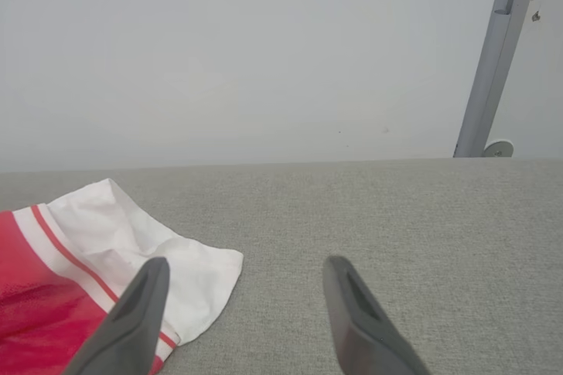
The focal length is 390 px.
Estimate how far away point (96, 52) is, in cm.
53.0
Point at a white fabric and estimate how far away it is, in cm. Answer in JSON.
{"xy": [112, 236], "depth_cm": 24.7}
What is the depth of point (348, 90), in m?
0.54
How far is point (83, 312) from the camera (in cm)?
23.8
